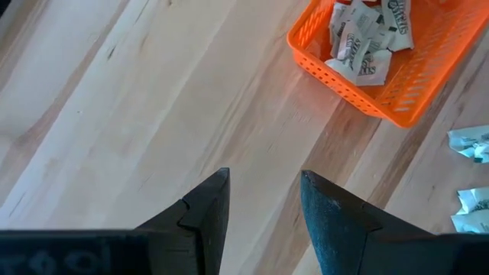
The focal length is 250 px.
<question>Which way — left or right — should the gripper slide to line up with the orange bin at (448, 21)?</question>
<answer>right</answer>
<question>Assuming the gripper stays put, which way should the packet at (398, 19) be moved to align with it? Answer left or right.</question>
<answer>left</answer>
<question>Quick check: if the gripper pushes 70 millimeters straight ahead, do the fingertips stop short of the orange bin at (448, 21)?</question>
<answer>Yes</answer>
